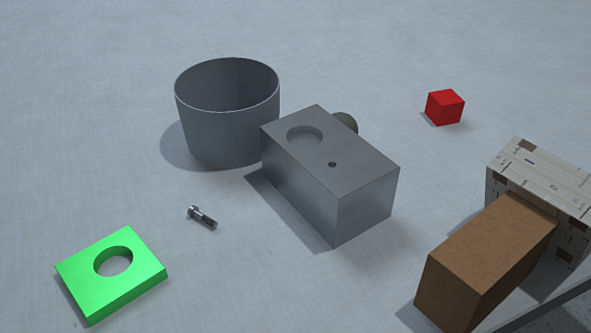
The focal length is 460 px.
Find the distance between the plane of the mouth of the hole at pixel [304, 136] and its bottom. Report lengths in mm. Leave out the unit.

8

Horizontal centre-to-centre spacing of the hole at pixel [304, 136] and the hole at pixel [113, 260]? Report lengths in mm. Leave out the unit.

189

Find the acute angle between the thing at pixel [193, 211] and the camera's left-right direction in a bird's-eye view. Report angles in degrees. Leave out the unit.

36

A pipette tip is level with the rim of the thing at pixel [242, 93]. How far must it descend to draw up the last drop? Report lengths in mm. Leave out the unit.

69

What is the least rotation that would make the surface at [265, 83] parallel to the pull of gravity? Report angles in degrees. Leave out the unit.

2

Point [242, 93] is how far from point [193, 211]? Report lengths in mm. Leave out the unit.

174

